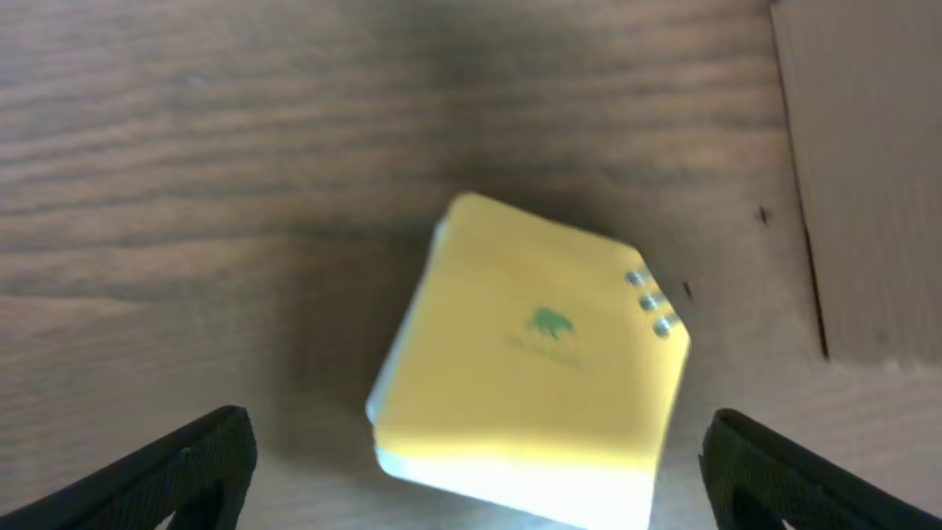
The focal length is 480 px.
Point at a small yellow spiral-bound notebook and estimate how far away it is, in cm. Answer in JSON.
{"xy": [521, 398], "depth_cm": 12.8}
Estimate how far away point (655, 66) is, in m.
0.175
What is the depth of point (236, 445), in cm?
9.0
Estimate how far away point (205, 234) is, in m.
0.165
